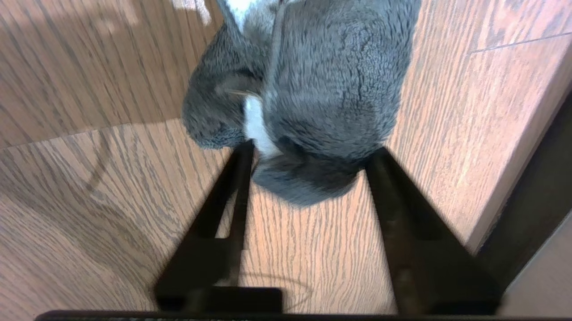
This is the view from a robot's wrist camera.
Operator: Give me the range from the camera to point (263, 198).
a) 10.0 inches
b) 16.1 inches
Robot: a
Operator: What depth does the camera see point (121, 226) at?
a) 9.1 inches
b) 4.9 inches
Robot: a
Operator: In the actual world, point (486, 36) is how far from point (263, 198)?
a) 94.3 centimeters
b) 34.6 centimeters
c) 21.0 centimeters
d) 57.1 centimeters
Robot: c
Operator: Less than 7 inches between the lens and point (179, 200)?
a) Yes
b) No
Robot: b
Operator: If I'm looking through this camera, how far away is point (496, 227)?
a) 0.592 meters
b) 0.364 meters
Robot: b
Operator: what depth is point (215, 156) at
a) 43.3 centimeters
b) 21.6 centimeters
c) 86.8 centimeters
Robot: b
